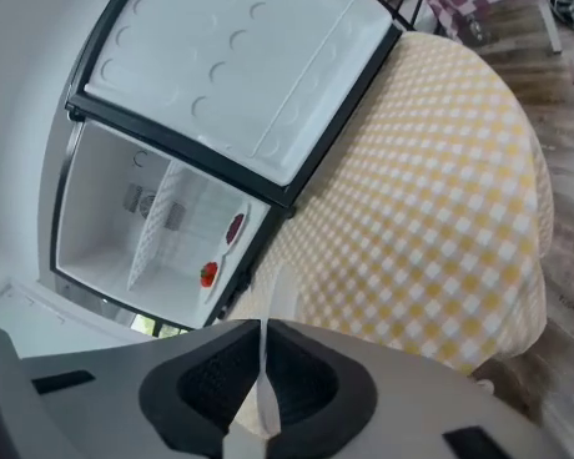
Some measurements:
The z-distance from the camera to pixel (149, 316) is 14.9 in.
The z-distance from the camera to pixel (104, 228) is 17.0 in.
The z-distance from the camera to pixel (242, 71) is 8.9 in.
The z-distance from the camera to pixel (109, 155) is 12.7 in.
